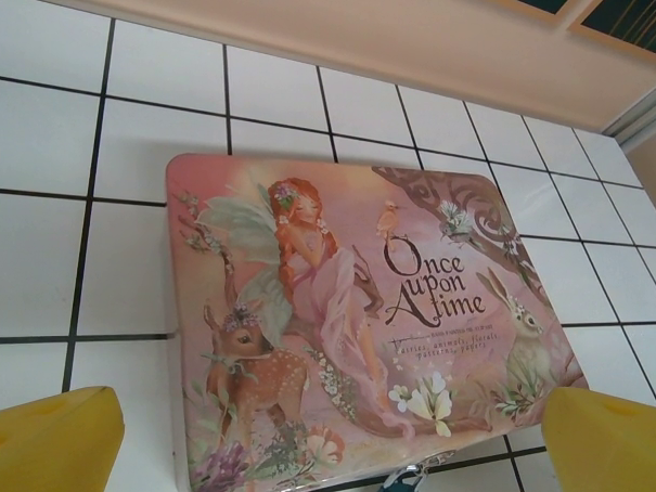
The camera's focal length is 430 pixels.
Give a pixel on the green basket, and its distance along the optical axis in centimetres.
no green basket visible

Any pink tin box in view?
yes

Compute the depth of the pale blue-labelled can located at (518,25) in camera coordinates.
no pale blue-labelled can in view

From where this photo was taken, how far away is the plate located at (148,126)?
not found

